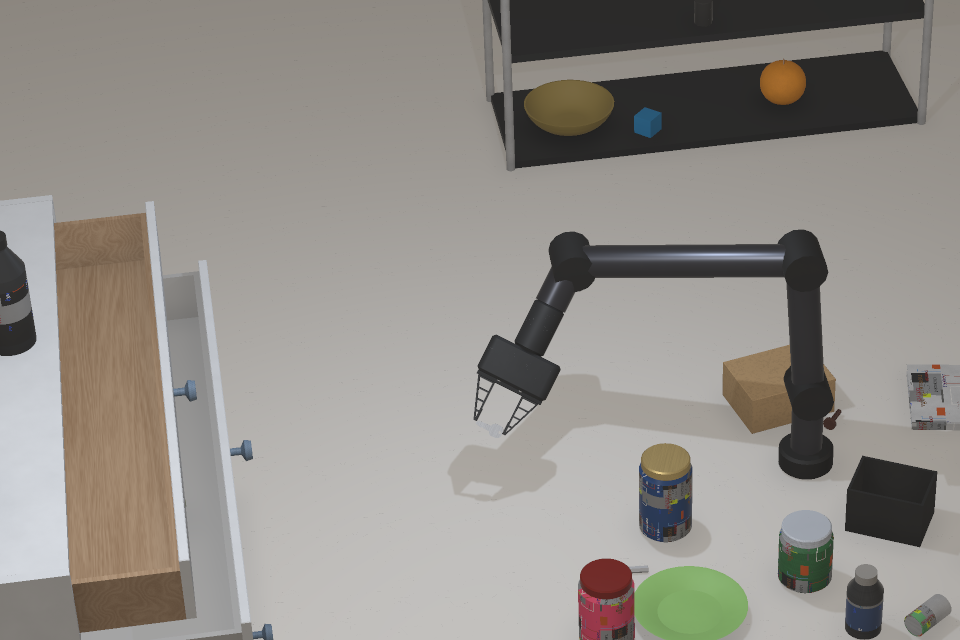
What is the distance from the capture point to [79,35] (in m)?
5.16

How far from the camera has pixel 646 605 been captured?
3812 millimetres

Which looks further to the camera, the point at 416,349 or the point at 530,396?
the point at 416,349

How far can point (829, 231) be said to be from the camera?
14.926 ft

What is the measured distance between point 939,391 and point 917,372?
0.06 meters

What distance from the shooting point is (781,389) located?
4.11 meters

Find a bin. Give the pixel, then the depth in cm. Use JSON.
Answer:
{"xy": [890, 501], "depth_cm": 387.9}

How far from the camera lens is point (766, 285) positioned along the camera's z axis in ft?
14.54

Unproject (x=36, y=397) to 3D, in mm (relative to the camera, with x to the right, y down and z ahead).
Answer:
(-539, 94, 3374)

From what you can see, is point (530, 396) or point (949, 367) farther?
point (949, 367)

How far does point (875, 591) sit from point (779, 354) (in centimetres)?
56.2

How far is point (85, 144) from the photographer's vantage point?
485.1 centimetres

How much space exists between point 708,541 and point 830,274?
689mm

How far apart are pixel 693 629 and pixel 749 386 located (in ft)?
1.57

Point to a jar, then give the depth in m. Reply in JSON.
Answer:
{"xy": [805, 551], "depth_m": 3.788}

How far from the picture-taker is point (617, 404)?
4197 millimetres

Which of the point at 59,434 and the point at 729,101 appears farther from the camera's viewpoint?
the point at 729,101

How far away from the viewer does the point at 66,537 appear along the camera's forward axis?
3158 millimetres

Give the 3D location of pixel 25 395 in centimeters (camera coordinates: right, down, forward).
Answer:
(-55.3, 9.2, 337.8)
